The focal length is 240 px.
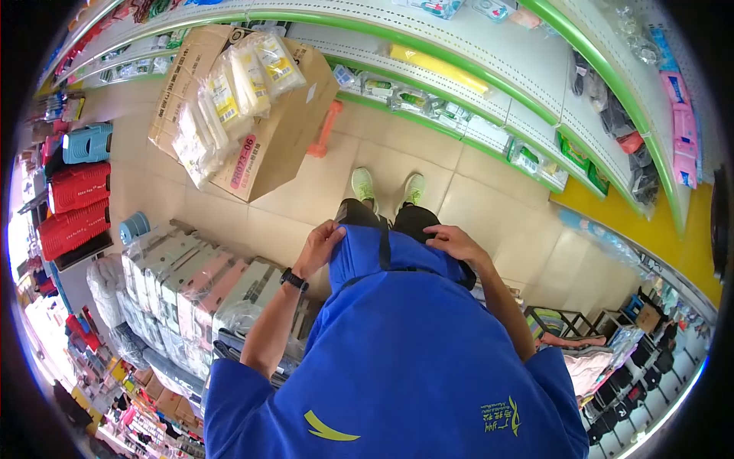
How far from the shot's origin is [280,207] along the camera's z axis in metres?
1.54

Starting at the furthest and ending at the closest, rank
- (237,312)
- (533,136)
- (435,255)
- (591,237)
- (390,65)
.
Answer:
(591,237) → (237,312) → (533,136) → (390,65) → (435,255)

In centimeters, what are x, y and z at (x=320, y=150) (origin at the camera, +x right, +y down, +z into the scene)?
(-28.3, -40.9, 122.0)

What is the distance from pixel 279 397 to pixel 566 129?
84.6 centimetres

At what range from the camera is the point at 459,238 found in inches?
19.66

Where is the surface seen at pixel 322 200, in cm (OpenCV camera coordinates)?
(-31.9, -16.2, 150.3)

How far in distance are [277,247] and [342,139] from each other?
0.84 metres

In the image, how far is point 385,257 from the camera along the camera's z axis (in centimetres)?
42.5

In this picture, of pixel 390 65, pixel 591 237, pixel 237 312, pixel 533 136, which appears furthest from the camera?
pixel 591 237

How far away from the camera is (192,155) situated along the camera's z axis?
0.41m

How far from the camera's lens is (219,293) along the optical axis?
3.776 ft

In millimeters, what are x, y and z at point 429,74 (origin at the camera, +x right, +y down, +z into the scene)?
(209, -553, 717)

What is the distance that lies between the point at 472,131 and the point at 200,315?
184.9 centimetres

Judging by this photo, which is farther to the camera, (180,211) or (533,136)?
(180,211)

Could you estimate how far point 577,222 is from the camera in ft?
4.11

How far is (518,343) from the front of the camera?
1.091ft

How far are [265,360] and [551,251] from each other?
2.35 meters

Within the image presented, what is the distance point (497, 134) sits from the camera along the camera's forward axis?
46.33 inches

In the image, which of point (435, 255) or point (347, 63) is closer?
point (435, 255)

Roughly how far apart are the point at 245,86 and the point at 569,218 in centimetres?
209.2

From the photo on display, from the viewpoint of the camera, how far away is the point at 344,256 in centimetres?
49.5

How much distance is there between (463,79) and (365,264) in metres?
0.75
